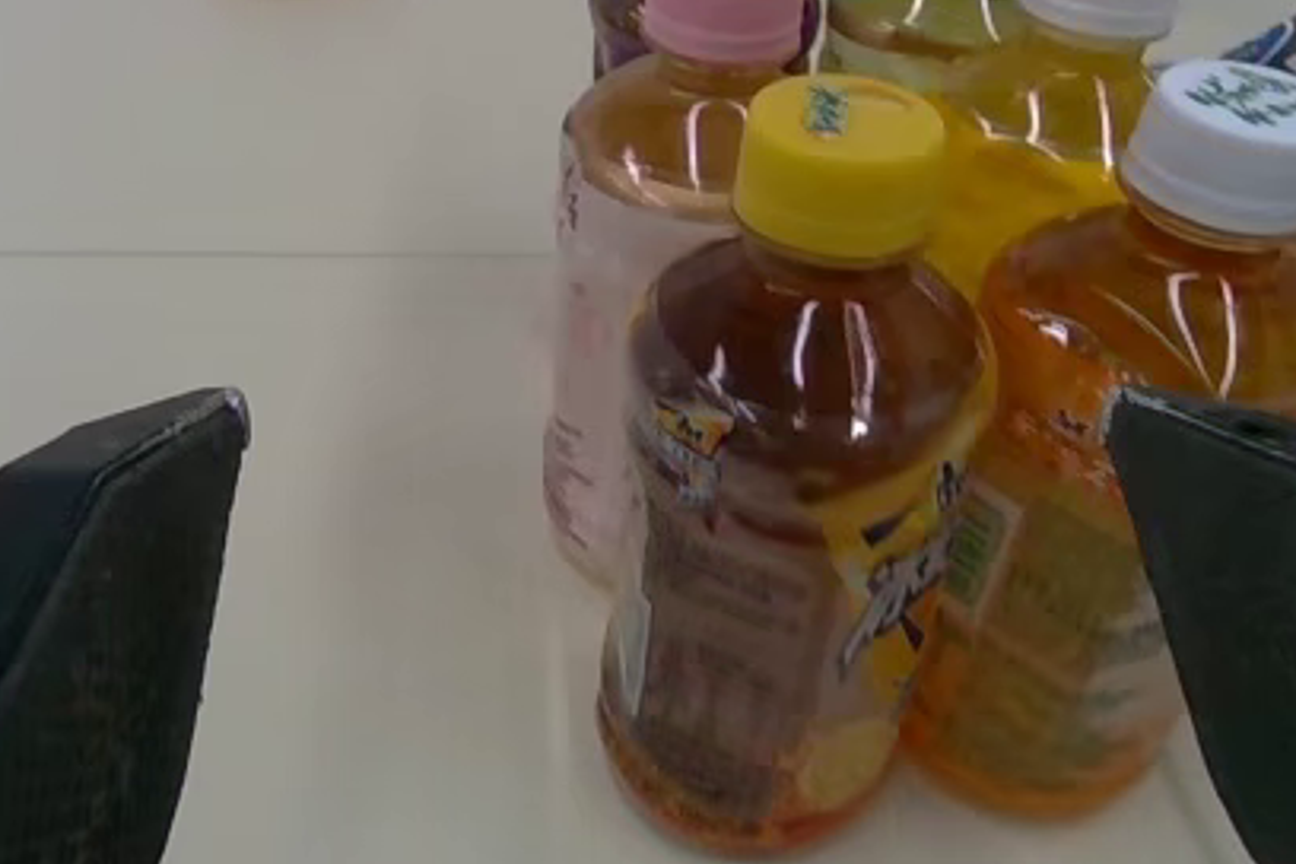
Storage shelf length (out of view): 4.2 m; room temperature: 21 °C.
- Could you estimate how far the white-capped orange bottle at pixel x=1049, y=557 is from the camera (millimeters)?
- 217 mm
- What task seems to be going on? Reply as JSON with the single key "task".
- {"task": "picking up a drink bottle with a gripper"}
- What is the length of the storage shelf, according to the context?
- The storage shelf is 4.2 m long.
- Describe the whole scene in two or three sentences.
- A group of plastic drink bottles with colored caps stands on a pale, smooth surface. Two dark gripper fingers reach in from the left and right edges of the view. A bottle with dark brown liquid and a yellow cap is at the front of the group.
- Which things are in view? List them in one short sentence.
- In view are several capped drink bottles, two dark gripper fingers and a pale surface.
- Estimate the distance that separates the yellow-capped bottle at pixel x=798, y=468 and the white-capped orange bottle at pixel x=1049, y=557. Report lengths in millimeters.
- 56 mm
- To pick up the yellow-capped bottle at pixel x=798, y=468, how wide is it across (millimeters)?
- 55 mm
- What depth would a depth sensor at the camera report for the yellow-capped bottle at pixel x=798, y=468 (millimeters)?
- 196 mm
